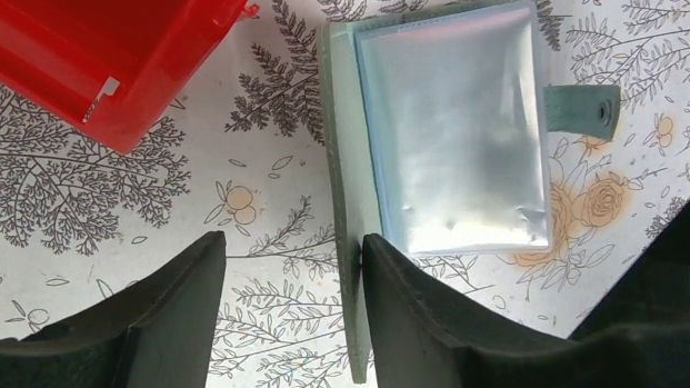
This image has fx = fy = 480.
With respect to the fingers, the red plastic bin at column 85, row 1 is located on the left.
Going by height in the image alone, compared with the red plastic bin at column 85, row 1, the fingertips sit lower.
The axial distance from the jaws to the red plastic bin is 64 mm.
